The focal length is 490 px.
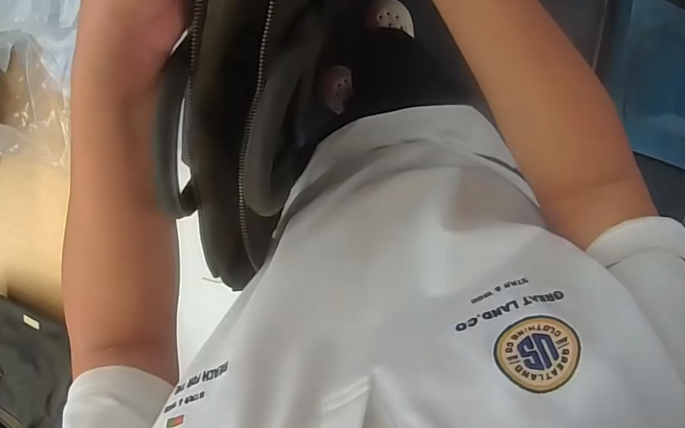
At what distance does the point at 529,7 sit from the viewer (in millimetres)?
247

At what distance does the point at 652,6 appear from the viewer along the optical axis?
103.9 centimetres

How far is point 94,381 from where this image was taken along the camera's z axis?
27.8cm

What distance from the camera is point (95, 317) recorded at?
0.294 m

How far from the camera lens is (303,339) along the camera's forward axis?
0.262 metres

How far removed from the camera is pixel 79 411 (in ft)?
0.853

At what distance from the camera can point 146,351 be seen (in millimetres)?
314

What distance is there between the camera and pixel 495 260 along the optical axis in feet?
0.930

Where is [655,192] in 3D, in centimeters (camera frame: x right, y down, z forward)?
(95.1, -4.8, 123.3)

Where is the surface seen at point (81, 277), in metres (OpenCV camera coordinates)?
(-0.171, 0.044, 0.287)

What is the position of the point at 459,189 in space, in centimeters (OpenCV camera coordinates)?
(8.8, -1.7, 35.6)

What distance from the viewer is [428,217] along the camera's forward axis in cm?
33.1
